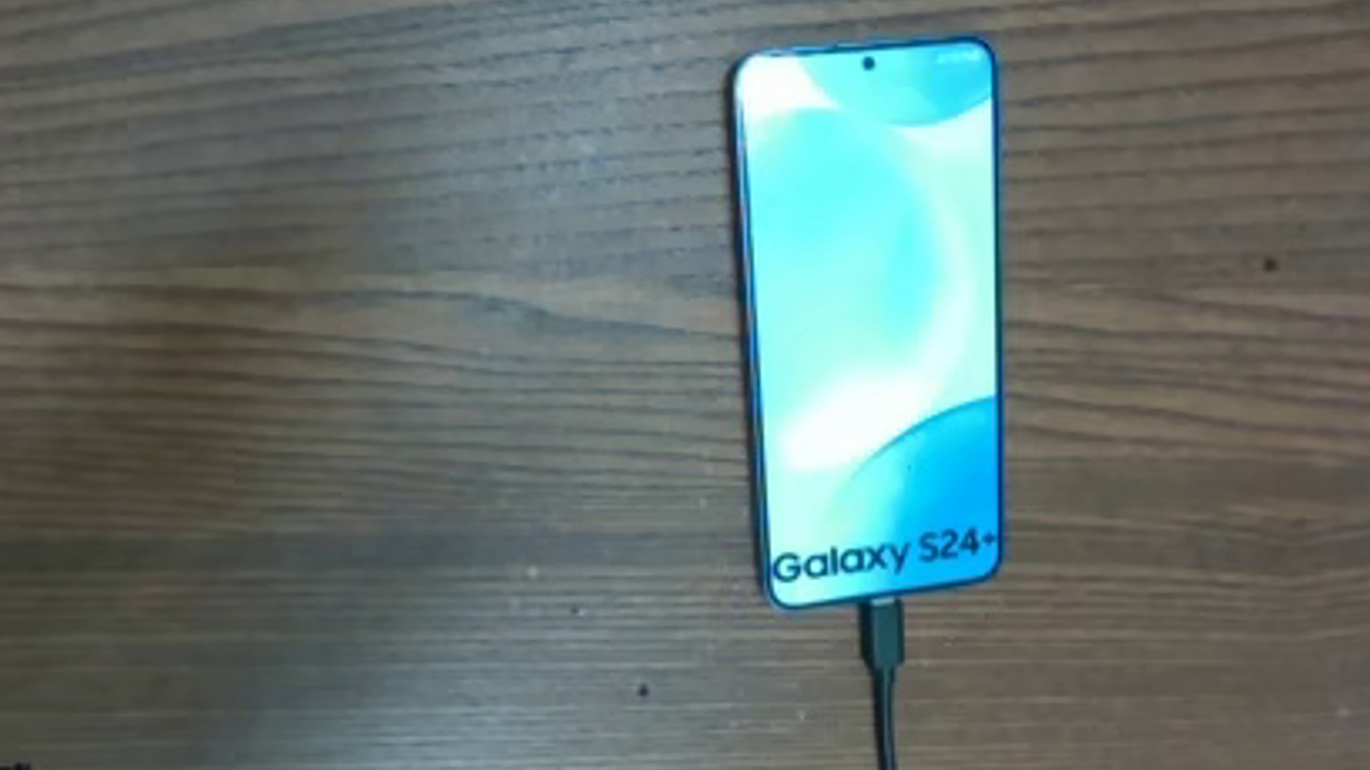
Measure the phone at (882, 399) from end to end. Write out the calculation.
Physical size ≈ 15.7 cm
Edge pixels: (861, 43), (895, 595)
Apparent size = √((895 − 861)² + (595 − 43)²) = 553 px
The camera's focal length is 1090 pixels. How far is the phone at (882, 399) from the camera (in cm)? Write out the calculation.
Distance from the camera = focal length × physical size / apparent size = 1090 × 15.7 / 553 = 30.9 cm
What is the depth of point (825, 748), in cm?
34.3
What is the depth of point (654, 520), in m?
0.32
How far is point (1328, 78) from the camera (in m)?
0.32
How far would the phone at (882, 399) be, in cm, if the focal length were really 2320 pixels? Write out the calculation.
Distance from the camera = focal length × physical size / apparent size = 2320 × 15.7 / 553 = 65.9 cm
